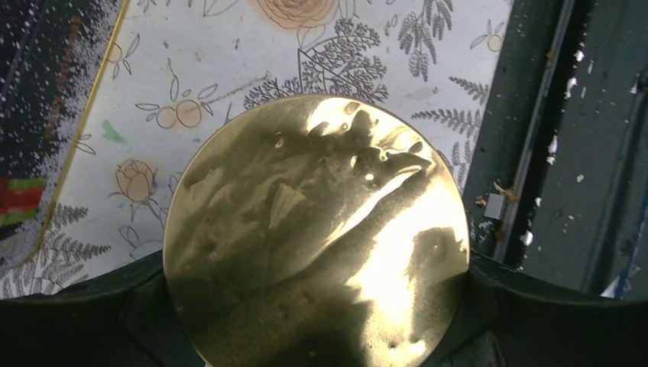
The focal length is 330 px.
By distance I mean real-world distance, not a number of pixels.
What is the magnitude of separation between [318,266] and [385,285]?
1.8 centimetres

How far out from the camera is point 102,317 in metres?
0.062

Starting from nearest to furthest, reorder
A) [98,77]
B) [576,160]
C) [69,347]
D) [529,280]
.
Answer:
[69,347], [529,280], [98,77], [576,160]

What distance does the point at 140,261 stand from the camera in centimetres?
9.5

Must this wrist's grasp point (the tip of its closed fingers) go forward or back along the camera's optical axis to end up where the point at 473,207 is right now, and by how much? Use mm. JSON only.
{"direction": "forward", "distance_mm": 34}

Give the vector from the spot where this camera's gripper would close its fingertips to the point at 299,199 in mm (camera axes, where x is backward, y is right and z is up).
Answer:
(62, -5, 15)

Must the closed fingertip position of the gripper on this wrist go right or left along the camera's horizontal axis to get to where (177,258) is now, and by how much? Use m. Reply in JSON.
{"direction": "left", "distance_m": 0.036}

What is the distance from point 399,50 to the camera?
0.161 metres

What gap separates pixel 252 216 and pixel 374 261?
3.4 cm

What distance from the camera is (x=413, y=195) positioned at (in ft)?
0.291

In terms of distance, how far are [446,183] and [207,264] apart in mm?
67

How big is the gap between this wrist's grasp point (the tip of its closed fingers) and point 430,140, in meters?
0.071

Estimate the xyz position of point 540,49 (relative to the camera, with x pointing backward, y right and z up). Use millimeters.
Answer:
(-176, 116, 75)

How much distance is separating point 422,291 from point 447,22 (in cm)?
14.0

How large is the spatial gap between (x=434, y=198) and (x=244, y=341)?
0.062 meters

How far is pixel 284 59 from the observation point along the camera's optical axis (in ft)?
0.507

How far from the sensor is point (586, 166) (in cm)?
17.5

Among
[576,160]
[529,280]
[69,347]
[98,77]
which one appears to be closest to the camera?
[69,347]

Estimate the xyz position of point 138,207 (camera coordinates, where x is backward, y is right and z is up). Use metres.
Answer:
(-0.149, -0.086, -0.009)

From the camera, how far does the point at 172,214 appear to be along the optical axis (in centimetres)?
8.7

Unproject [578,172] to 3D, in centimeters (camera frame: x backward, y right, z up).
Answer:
(-17.5, 13.6, 0.8)

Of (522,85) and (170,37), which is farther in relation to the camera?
(522,85)

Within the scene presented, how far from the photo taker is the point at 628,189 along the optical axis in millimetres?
178

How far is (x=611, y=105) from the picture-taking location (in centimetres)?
17.5

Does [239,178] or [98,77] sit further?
[98,77]

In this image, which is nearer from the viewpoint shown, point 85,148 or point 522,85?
point 85,148

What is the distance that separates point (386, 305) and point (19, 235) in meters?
0.148
